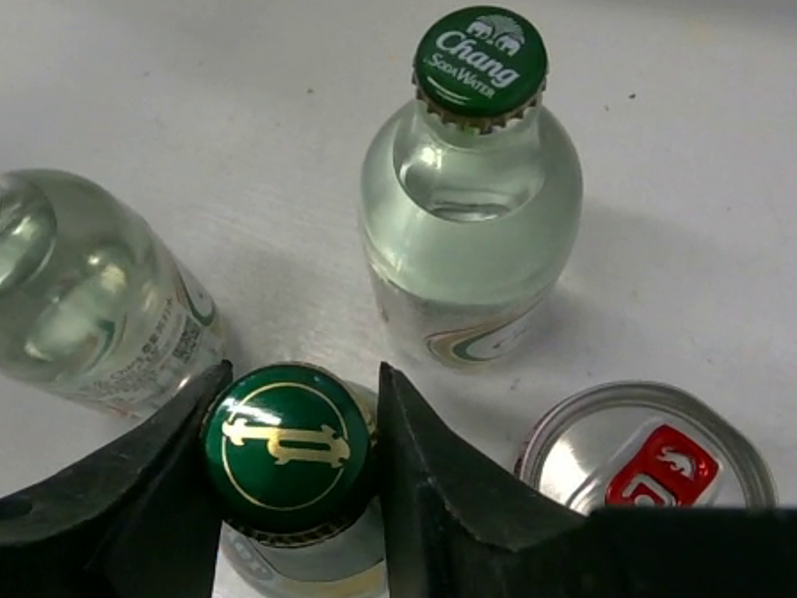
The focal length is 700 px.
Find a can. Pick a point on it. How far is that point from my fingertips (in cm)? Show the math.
Where the fingertips would meet: pixel (304, 387), depth ~ 14.9 cm
Can: pixel (621, 442), depth ~ 14.9 cm
Forward = object depth - fingertip depth = 14.9 - 14.9 = 0.0 cm
Right of the fingertips ~ 6.8 cm
Down from the fingertips ~ 1.2 cm
Straight-line distance = sqrt(forward**2 + right**2 + down**2) = sqrt(0.0**2 + 6.8**2 + 1.2**2) = 6.9 cm
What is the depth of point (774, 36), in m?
0.318
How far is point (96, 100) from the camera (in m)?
0.360
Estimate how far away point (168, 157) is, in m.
0.342
